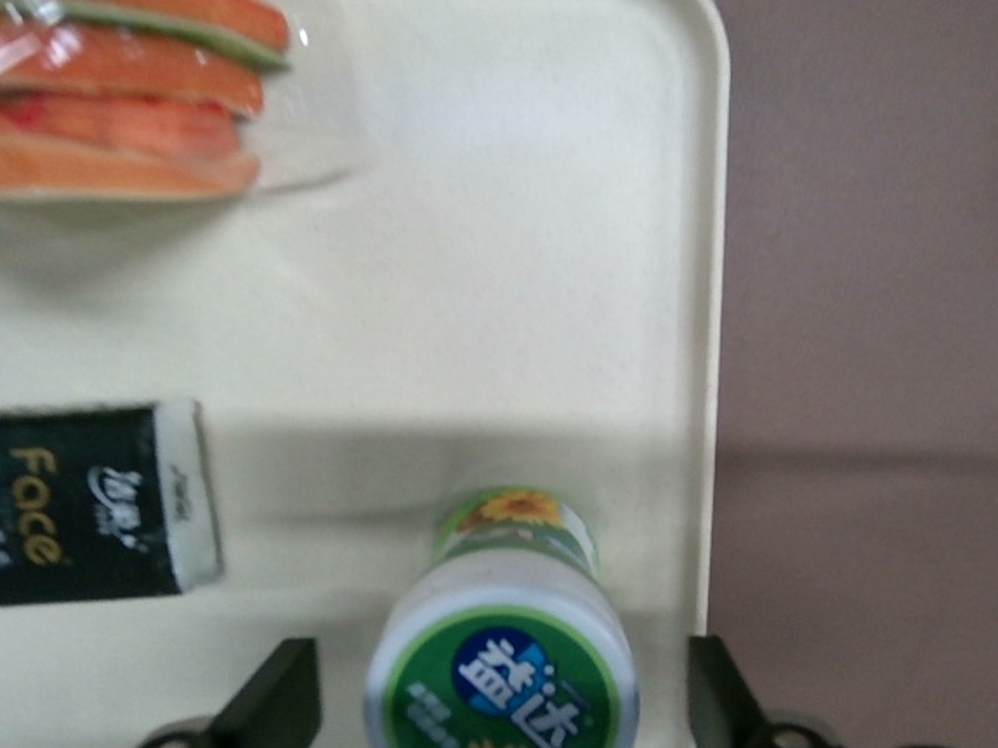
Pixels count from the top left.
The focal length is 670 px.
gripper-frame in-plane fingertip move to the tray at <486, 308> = 0.4 inches left, 3.1 inches up
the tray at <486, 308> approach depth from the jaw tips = 2.1 inches
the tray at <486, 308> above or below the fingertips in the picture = above
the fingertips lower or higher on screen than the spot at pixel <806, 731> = higher
